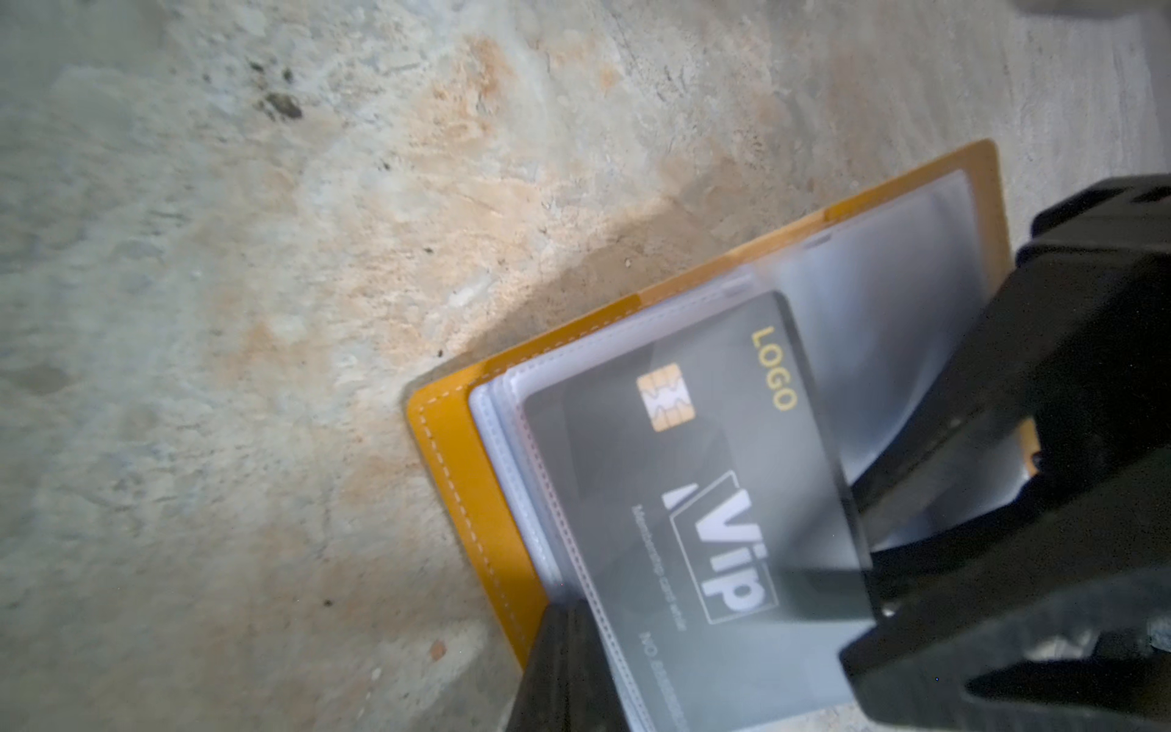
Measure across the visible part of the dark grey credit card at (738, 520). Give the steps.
Real span ≈ 5.4 cm
Opposite edges: (588, 577), (842, 482)
Span in pixels = √((842 - 588)² + (577 - 482)²) = 271 px
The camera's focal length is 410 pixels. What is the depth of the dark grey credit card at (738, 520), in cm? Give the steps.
Distance = focal length × real span / span in pixels = 410 × 5.4 / 271 = 8.2 cm
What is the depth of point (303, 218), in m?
0.08
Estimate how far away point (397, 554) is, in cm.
8.5
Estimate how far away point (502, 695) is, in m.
0.09
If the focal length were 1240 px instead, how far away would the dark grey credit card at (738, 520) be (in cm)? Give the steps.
Distance = focal length × real span / span in pixels = 1240 × 5.4 / 271 = 24.7 cm
